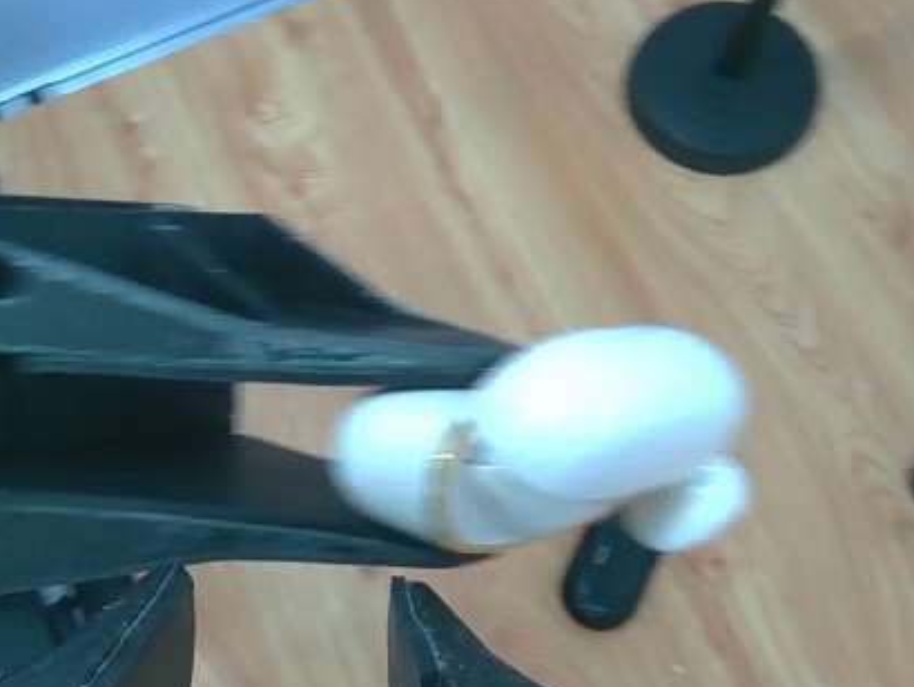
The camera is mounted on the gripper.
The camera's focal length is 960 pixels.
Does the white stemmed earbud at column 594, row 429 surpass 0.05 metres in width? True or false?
False
